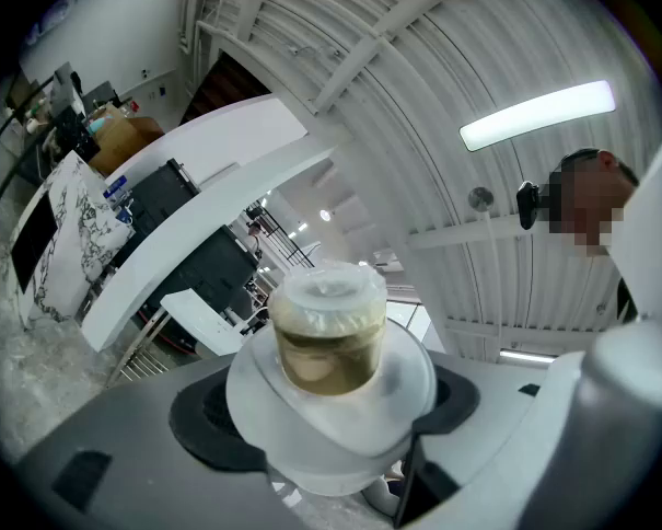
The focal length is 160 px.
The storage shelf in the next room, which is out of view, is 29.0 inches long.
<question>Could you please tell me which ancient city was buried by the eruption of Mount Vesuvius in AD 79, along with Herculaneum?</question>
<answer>Pompeii</answer>
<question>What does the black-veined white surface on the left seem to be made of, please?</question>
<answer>Marble or marble-look stone</answer>
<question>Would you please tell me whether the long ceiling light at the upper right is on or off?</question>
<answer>The ceiling light is on.</answer>
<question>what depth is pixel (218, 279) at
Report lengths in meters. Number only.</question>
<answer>1.16</answer>
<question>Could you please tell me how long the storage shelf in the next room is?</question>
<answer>The storage shelf is 29.0 inches long.</answer>
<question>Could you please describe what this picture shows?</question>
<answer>A wide-angle view of a bright indoor space shows a clear-topped container of brownish contents near a gripper, with a person at the right and a marble-patterned surface at the left.</answer>
